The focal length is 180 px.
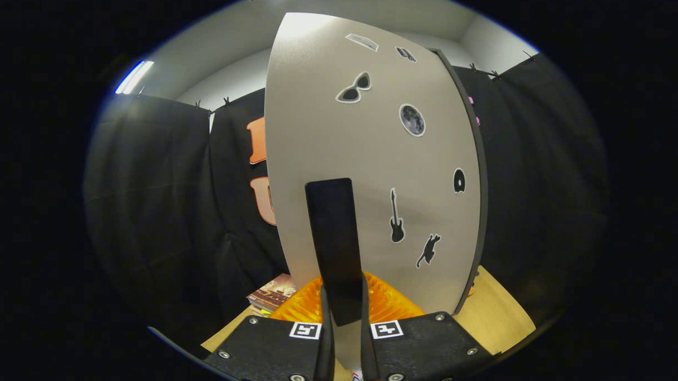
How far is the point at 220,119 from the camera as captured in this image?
0.861 metres

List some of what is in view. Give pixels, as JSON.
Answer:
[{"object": "dark flat handle", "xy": [334, 248]}, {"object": "shoe cabinet door", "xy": [370, 159]}]

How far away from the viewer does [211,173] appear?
0.843 m

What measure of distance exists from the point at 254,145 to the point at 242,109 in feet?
1.008

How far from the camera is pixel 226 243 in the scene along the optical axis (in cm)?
81.2

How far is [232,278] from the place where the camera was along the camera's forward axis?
0.764 meters

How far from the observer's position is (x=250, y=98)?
2.743 ft

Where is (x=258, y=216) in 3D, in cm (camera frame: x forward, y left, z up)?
(80.3, 38.8, -13.8)

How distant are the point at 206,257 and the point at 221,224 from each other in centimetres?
22.7

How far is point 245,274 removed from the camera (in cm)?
81.6

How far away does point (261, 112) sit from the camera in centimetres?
81.0

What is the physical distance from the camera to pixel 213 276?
2.317 feet

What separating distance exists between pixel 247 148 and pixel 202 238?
58.6 centimetres

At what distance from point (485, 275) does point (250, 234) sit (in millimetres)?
1095

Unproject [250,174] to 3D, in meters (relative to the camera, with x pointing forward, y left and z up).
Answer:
(0.811, 0.427, 0.091)
